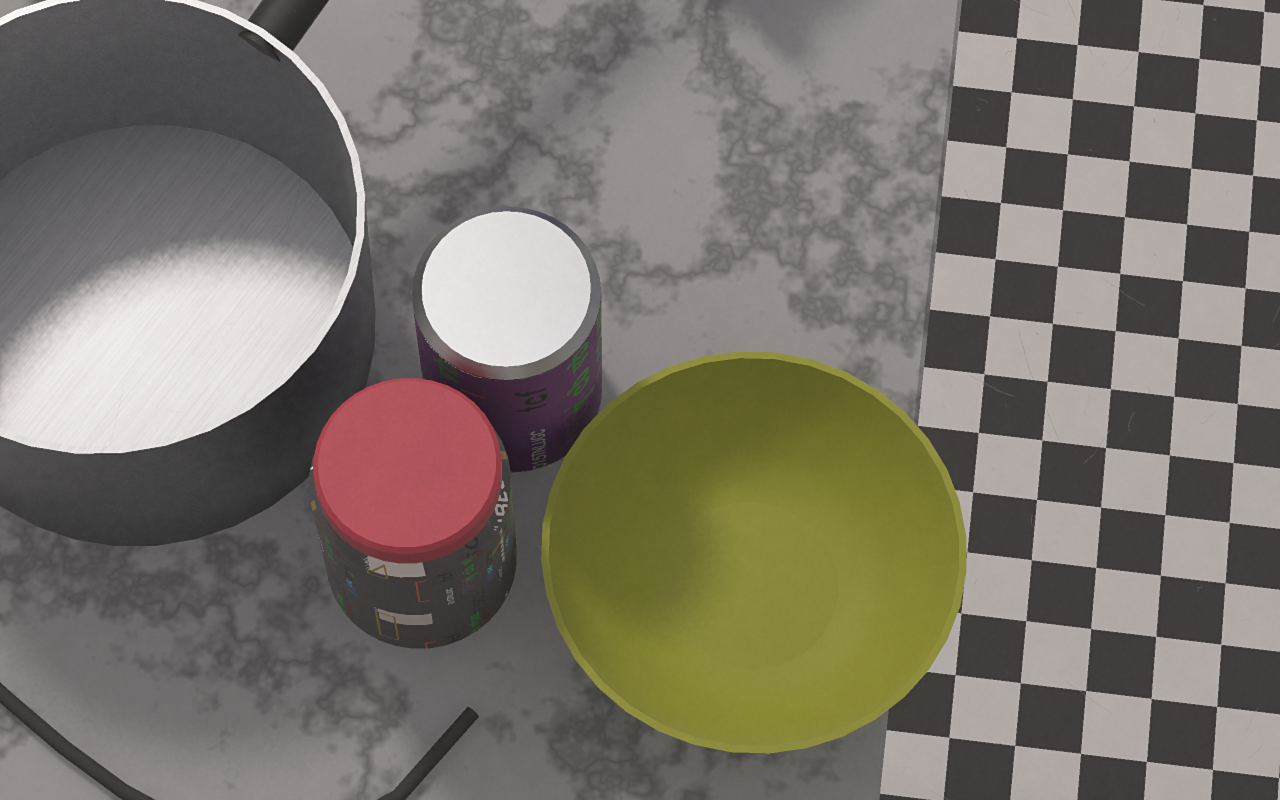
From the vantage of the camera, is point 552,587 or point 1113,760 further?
point 1113,760

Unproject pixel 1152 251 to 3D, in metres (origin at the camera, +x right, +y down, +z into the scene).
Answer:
(0.349, -0.101, 2.439)

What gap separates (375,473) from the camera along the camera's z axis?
1.36 m

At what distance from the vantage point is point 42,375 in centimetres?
149.9

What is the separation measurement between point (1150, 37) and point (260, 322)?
1139 mm

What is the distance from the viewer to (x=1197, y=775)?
7.555 feet

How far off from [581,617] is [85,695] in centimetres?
20.5

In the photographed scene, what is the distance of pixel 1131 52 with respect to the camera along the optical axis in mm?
2495

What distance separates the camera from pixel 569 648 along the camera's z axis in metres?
1.41

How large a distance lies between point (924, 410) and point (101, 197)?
96.6cm

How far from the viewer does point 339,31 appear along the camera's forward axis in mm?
1564

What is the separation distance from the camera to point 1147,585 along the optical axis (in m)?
2.35

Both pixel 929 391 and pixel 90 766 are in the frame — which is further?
pixel 929 391

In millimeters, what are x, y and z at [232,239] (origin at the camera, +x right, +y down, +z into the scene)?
(-173, -68, 1523)

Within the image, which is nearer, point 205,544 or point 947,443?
point 205,544

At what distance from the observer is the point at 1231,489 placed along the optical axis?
2376mm

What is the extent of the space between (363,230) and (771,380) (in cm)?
18.2
